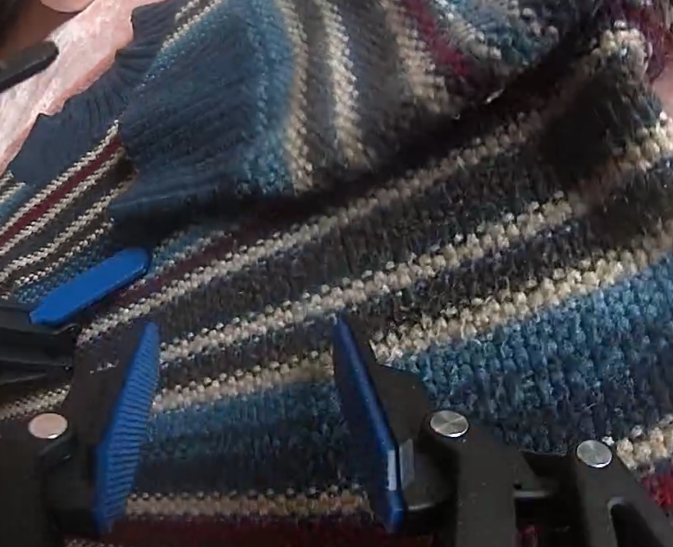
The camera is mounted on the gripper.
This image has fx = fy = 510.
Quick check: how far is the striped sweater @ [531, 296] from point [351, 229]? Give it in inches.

Around 2.4 in.

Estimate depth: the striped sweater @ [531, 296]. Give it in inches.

Around 4.5 in.

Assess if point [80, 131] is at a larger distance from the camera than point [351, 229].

Yes

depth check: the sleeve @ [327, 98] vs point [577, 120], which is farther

Probably the sleeve @ [327, 98].

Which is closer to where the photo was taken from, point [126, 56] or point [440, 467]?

Point [440, 467].

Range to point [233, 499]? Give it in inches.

About 5.8 in from the camera.

